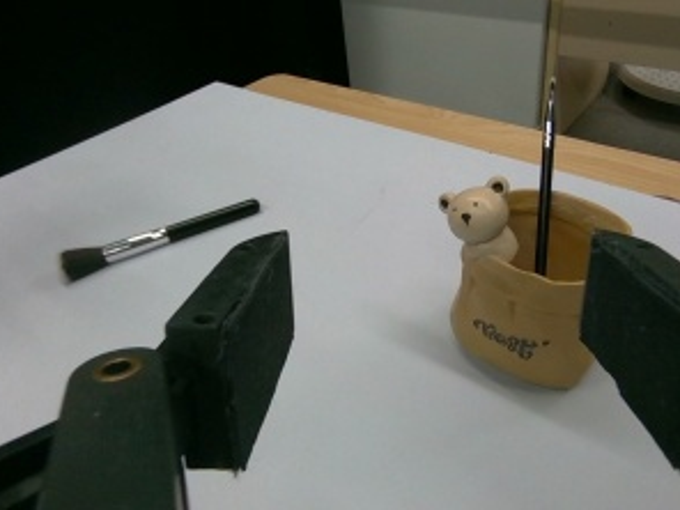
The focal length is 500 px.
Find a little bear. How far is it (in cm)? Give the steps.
Position in the image: (476, 207)
Edge pixels: (472, 189), (495, 256)
Size in pixels = sqrt((495 - 472)**2 + (256 - 189)**2) = 71 px
Real size ~ 3.2 cm
Depth = focal length * real size / size in pixels = 500 * 3.2 / 71 = 22.5 cm
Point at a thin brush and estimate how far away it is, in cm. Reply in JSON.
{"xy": [83, 260], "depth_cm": 35.7}
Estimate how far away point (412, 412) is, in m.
0.25
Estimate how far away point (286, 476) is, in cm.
23.1
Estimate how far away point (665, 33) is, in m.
1.25
